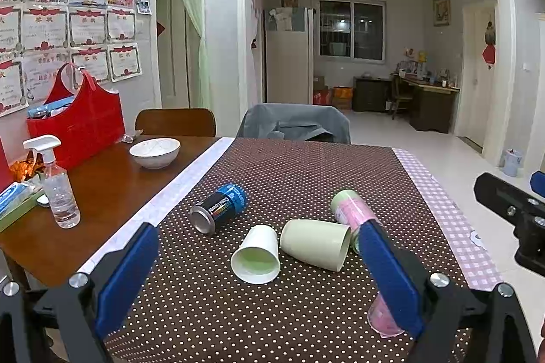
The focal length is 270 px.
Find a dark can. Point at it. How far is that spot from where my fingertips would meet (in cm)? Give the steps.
Where the fingertips would meet: pixel (256, 221), depth ~ 13.1 cm
Dark can: pixel (227, 202), depth ~ 51.6 cm
Ahead = object depth - fingertip depth = 51.6 - 13.1 = 38.5 cm
Right of the fingertips ~ -5.7 cm
Down from the fingertips ~ 6.4 cm
Straight-line distance = sqrt(ahead**2 + right**2 + down**2) = sqrt(38.5**2 + (-5.7)**2 + 6.4**2) = 39.4 cm
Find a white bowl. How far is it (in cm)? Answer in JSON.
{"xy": [150, 157], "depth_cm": 75.8}
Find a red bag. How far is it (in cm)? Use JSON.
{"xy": [89, 126], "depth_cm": 87.7}
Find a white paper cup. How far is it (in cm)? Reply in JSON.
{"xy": [255, 259], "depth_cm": 40.0}
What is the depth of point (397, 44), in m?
4.515
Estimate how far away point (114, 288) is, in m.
0.070
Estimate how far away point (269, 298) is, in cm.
35.3
